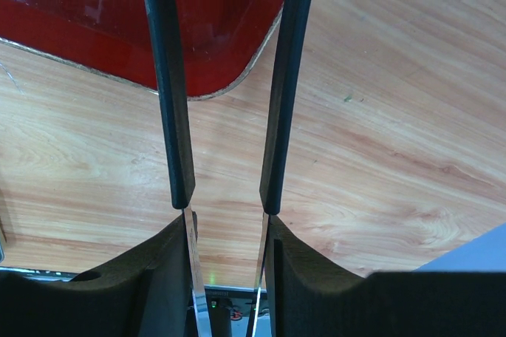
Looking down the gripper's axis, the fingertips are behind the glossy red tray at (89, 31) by 5.5 cm.
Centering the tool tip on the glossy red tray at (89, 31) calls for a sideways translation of 6.1 cm to the left.
